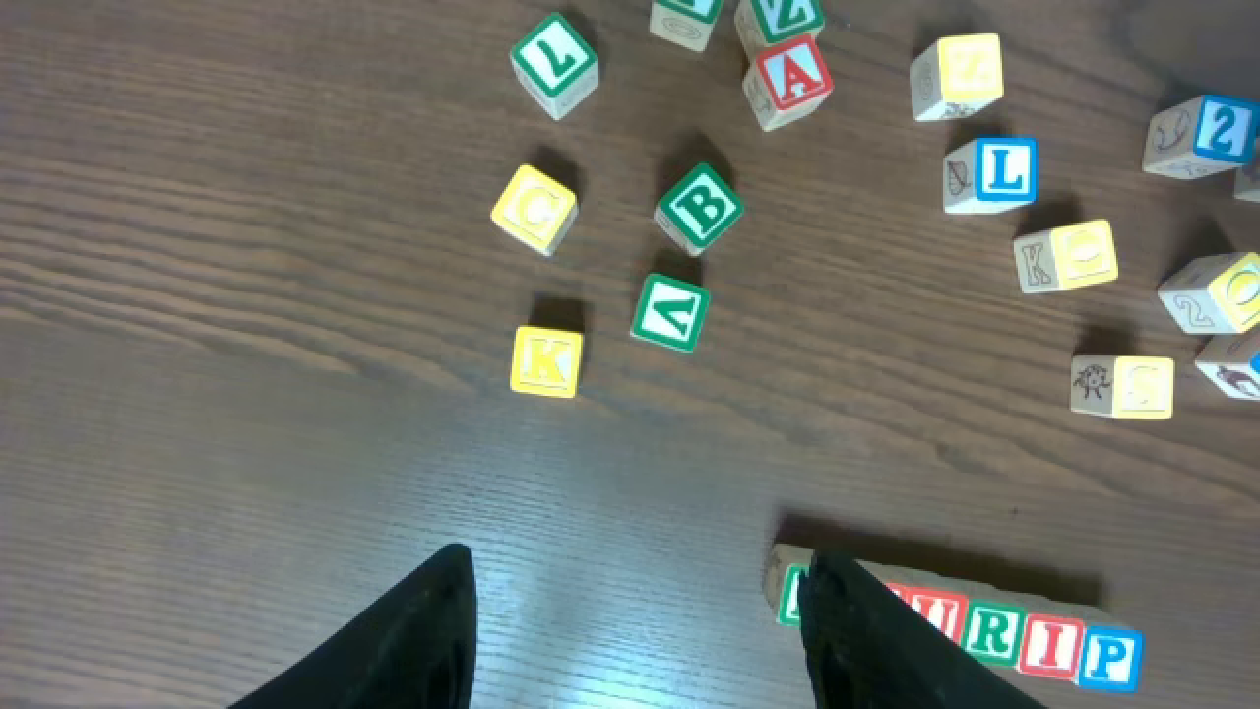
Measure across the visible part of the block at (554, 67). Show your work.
True size ≈ 3.4 cm
Endpoints: (528, 91), (583, 41)
Apparent size = sqrt((583 - 528)^2 + (91 - 41)^2) = 74 px
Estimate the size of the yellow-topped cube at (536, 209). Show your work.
True size ≈ 3.3 cm
Endpoints: (506, 191), (568, 229)
Apparent size = sqrt((568 - 506)^2 + (229 - 191)^2) = 73 px
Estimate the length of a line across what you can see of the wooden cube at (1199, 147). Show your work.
True size ≈ 4.0 cm
Endpoints: (1195, 178), (1206, 95)
Apparent size = sqrt((1206 - 1195)^2 + (178 - 95)^2) = 84 px
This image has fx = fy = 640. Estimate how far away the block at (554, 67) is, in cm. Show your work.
Depth = focal length * true size / apparent size = 640 * 3.4 / 74 = 29.4 cm
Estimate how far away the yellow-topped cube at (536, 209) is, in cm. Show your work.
Depth = focal length * true size / apparent size = 640 * 3.3 / 73 = 28.9 cm
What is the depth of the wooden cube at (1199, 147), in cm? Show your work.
Depth = focal length * true size / apparent size = 640 * 4.0 / 84 = 30.5 cm
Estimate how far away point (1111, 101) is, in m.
0.33
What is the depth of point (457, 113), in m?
0.32
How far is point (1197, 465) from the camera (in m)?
0.34
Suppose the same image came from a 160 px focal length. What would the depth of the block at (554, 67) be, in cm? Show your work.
Depth = focal length * true size / apparent size = 160 * 3.4 / 74 = 7.4 cm
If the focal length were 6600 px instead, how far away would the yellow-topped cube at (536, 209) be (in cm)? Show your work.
Depth = focal length * true size / apparent size = 6600 * 3.3 / 73 = 298.4 cm
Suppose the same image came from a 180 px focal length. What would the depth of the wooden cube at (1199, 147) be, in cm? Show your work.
Depth = focal length * true size / apparent size = 180 * 4.0 / 84 = 8.6 cm
